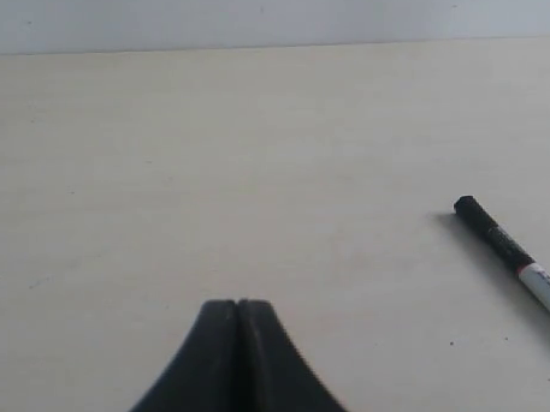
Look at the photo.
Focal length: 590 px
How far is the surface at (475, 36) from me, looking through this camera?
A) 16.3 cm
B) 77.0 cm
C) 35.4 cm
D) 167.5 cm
B)

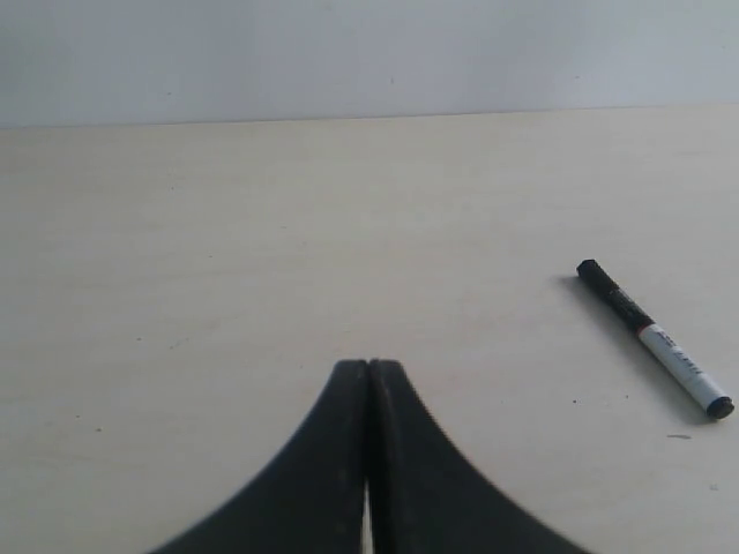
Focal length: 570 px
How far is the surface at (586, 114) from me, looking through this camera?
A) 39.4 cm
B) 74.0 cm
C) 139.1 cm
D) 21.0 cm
B)

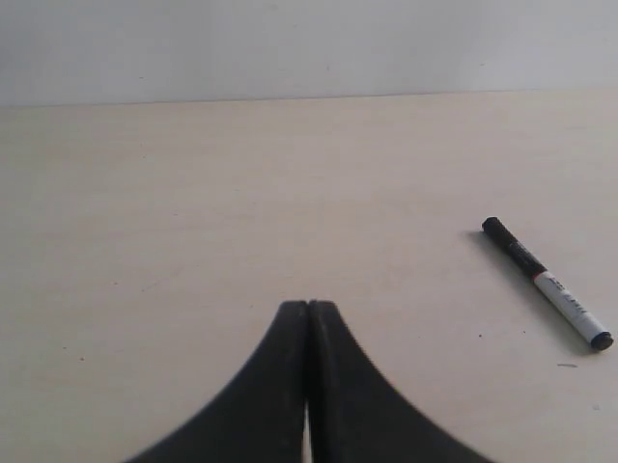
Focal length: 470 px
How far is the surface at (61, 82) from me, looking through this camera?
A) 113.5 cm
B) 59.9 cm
B)

